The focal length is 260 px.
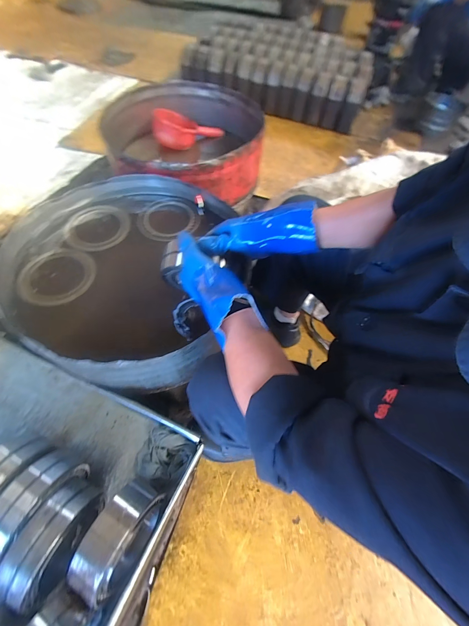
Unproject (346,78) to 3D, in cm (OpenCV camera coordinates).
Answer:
(59.9, -125.8, 140.8)

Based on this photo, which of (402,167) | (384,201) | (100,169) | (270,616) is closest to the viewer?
(384,201)

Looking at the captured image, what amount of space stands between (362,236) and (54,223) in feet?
2.44

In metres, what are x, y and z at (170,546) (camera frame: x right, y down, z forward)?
(-0.151, 0.550, 0.618)

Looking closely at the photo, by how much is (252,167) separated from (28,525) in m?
1.04

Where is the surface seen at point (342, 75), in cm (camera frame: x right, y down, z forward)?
(57.9, -127.1, 140.8)

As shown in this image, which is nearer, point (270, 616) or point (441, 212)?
point (441, 212)

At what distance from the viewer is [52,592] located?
0.47 meters

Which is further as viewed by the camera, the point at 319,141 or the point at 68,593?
the point at 319,141

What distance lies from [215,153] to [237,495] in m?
1.25

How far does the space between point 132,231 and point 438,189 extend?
0.63 meters

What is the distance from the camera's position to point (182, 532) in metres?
0.63

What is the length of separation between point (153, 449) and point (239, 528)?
29.7cm

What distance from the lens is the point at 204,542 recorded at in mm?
627

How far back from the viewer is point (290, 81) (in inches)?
55.58

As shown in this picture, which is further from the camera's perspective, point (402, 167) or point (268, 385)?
point (402, 167)

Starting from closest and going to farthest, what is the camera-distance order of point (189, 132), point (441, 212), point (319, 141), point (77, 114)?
1. point (441, 212)
2. point (189, 132)
3. point (319, 141)
4. point (77, 114)

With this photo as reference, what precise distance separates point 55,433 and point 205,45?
210.1cm

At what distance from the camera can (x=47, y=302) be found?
59.0 cm

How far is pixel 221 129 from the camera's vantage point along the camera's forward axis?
107.1 centimetres

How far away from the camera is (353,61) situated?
143.7 cm

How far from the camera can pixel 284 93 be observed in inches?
56.51

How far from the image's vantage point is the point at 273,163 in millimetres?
1304
